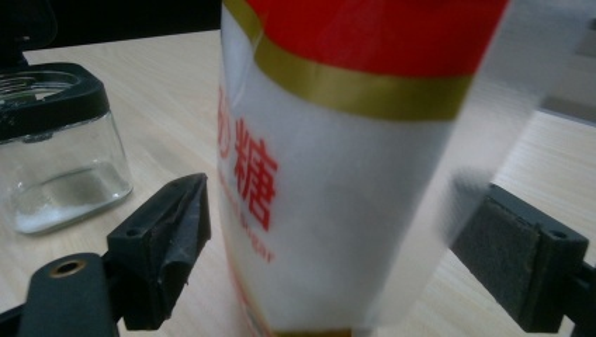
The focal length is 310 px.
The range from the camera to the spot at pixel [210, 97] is 0.38 m.
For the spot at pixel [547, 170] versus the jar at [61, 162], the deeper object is the spot at pixel [547, 170].
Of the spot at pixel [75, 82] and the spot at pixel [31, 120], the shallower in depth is the spot at pixel [31, 120].
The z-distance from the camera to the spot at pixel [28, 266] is 0.17 m.
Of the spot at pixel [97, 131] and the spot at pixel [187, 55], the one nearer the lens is the spot at pixel [97, 131].
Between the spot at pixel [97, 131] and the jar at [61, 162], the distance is 0.03 m.
